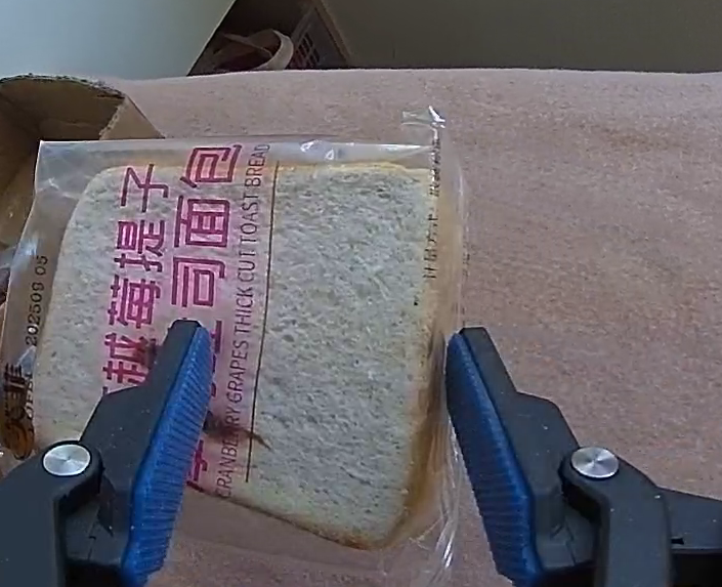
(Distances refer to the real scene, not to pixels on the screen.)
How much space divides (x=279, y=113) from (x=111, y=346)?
0.679 ft

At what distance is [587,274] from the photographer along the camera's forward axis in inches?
8.53

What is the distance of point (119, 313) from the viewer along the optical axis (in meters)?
0.14

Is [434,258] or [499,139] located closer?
[434,258]

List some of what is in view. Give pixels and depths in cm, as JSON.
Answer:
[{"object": "bread packet", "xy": [255, 344], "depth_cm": 12.6}]

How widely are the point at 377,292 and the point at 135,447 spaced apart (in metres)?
0.06

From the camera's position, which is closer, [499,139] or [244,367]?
[244,367]

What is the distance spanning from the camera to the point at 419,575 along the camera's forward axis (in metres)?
0.19

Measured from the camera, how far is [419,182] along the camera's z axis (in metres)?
0.12

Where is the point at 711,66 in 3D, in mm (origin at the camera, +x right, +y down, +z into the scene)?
(404, -238, 602)

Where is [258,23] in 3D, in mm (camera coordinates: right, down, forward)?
(-135, -357, 775)

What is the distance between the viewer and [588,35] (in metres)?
0.64

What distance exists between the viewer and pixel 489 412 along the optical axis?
0.10 m

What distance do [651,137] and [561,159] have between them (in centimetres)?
3.9

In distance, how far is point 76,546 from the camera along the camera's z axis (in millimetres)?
71

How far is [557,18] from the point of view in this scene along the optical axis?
2.096ft

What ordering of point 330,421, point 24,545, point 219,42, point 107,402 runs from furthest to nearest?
point 219,42
point 330,421
point 107,402
point 24,545

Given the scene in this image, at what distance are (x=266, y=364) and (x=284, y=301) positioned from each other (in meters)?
0.01
